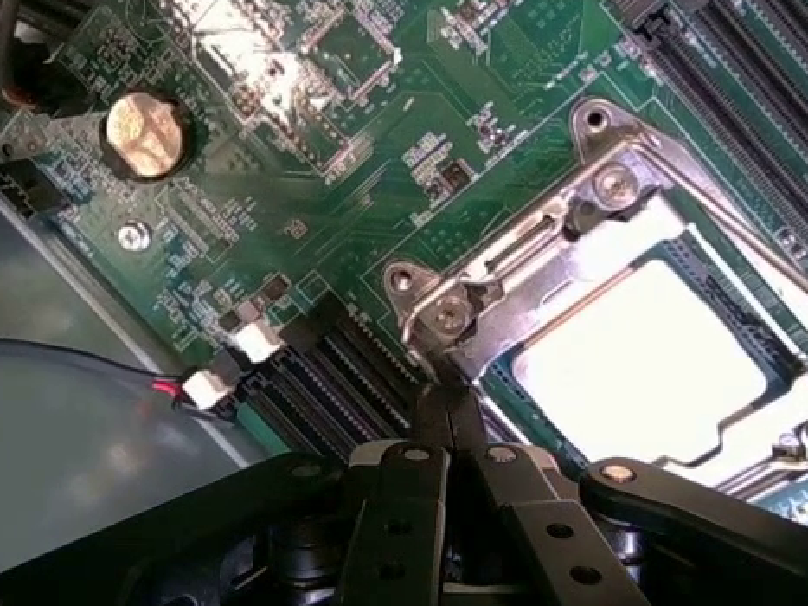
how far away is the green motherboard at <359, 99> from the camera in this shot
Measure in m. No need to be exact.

I'd estimate 0.15 m.

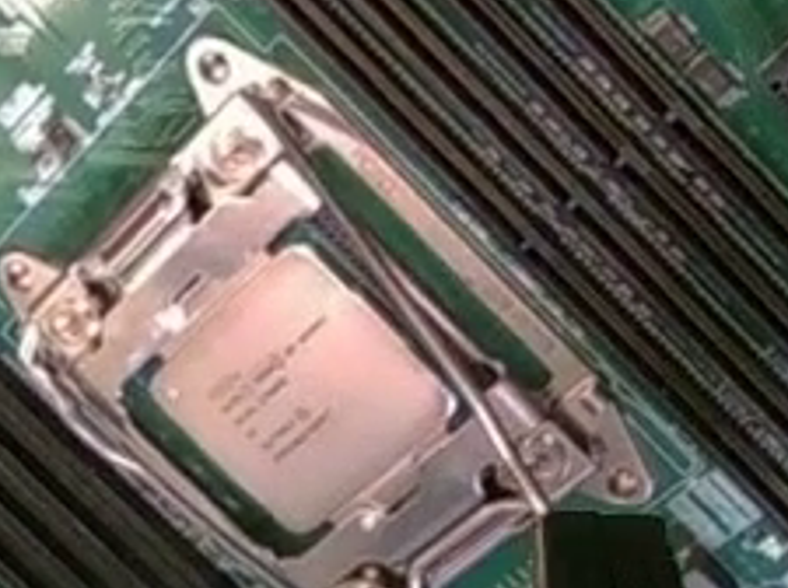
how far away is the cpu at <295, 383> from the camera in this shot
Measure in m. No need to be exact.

I'd estimate 0.23 m.

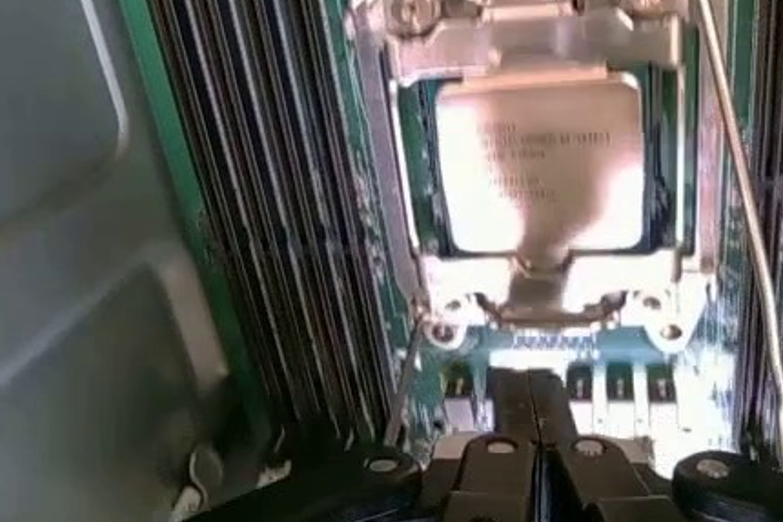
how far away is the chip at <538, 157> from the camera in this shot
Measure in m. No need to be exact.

I'd estimate 0.15 m.

